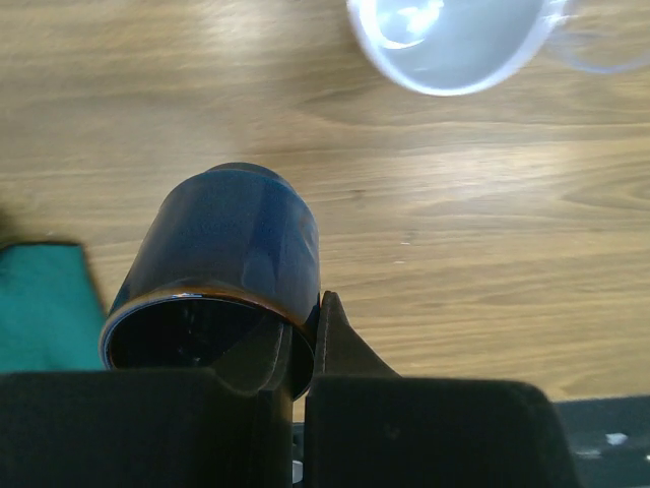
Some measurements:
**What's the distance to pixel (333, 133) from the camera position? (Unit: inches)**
9.0

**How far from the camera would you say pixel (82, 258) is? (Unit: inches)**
9.9

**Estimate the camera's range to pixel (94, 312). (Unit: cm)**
26.2

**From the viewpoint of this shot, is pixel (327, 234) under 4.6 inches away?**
nope

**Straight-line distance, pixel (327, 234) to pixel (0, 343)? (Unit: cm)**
21.7

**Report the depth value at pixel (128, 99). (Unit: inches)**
8.4

